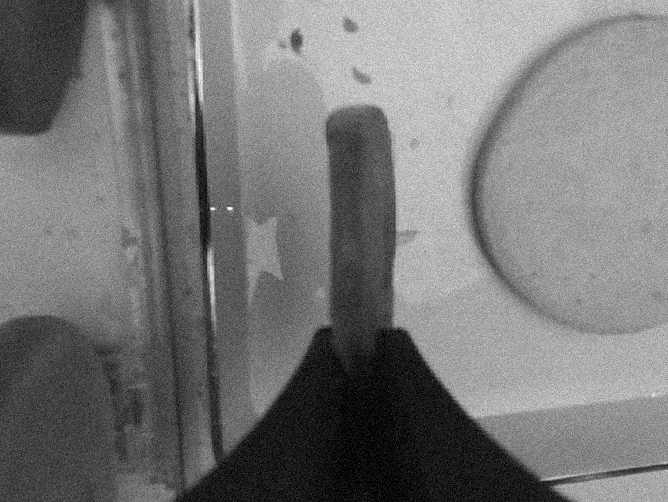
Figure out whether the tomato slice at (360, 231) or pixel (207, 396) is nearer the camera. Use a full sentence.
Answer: Out of pixel (207, 396) and the tomato slice at (360, 231), closest to the camera is the tomato slice at (360, 231).
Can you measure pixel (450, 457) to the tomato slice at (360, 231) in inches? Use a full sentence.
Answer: distance from pixel (450, 457) to the tomato slice at (360, 231) is roughly 1.7 in
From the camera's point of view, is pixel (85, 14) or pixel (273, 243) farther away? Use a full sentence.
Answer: Of pixel (273, 243) and pixel (85, 14), the more distant from the viewpoint is pixel (273, 243).
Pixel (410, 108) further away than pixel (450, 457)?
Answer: Yes
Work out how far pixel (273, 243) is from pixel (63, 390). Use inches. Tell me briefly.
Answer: Between pixel (273, 243) and pixel (63, 390), the distance is 2.8 in.
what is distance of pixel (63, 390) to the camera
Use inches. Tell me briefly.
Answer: Pixel (63, 390) lies at roughly 6.2 in from the camera.
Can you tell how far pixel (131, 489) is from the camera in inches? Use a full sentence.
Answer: As far as I can tell, pixel (131, 489) is 8.7 in from the camera.
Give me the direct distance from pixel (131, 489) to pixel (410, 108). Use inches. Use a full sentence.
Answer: Measured in 3D, the distance from pixel (131, 489) to pixel (410, 108) is 5.6 in.
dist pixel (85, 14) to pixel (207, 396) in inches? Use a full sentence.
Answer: Measured point to point, pixel (85, 14) and pixel (207, 396) are 4.1 in apart.
